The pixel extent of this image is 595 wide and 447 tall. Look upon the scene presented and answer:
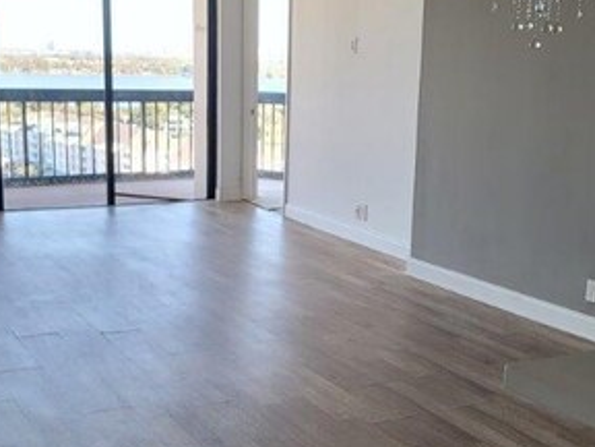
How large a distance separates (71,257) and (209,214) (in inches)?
78.2

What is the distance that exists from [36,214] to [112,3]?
203cm

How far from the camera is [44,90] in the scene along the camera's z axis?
27.9 ft

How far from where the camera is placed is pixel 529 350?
4500 mm

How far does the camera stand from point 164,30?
27.9 feet

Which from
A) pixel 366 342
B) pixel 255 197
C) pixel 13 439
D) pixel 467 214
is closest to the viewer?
pixel 13 439

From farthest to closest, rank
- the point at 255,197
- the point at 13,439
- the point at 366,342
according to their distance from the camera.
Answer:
the point at 255,197 → the point at 366,342 → the point at 13,439

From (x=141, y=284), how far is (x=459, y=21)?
2.54 m

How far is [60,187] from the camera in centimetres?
906

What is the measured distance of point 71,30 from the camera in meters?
8.14

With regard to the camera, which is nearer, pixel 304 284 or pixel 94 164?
pixel 304 284

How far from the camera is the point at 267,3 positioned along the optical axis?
8.35 metres

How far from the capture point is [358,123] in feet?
22.4

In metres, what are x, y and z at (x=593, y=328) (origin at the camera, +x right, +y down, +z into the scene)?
(1.56, 0.55, 4.68)

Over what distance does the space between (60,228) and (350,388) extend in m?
4.01

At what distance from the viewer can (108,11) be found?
812cm

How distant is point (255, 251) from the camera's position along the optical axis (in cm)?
662

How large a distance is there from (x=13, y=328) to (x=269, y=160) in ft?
18.8

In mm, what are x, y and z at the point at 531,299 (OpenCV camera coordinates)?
(1342, 432, 5081)

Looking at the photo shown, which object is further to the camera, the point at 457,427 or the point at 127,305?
the point at 127,305

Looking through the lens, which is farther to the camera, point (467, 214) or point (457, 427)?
point (467, 214)

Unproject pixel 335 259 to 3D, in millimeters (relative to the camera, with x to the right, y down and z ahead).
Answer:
(278, 264, 6455)

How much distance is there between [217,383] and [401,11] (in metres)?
3.33
